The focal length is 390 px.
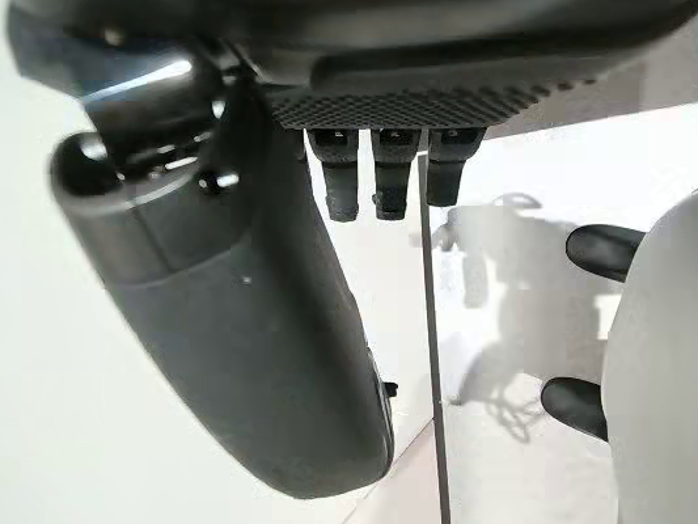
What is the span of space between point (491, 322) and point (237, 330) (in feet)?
1.987

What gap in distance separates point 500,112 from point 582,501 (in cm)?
68.5

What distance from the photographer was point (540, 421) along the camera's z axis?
1.893 ft

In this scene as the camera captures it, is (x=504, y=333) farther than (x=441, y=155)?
Yes

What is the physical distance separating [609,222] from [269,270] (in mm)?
615

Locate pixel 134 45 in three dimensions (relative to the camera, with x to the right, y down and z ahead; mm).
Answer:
(-28, -28, 53)

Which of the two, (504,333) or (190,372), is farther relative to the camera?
(504,333)

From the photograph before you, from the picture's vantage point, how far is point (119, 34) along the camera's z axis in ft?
0.173

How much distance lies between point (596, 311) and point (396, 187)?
0.504 meters

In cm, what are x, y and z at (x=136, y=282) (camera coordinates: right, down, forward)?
(-3.2, 0.3, 6.0)

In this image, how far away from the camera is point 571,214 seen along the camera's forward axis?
56.6 cm

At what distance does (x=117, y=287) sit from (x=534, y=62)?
73 mm

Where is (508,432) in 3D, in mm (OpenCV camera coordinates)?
(249, 268, 602)

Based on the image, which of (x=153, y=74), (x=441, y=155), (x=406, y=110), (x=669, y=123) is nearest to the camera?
(x=153, y=74)

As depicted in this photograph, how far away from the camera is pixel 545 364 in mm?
578

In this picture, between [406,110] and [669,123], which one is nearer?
[406,110]

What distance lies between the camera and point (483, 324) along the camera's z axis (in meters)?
0.620

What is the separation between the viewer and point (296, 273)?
0.222 ft

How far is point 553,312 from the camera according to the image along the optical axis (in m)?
0.573

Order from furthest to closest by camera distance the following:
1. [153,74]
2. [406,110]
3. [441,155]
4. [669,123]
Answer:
1. [669,123]
2. [441,155]
3. [406,110]
4. [153,74]

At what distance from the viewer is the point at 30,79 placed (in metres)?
0.058

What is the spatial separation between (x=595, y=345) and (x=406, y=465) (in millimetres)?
332

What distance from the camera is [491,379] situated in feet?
2.012
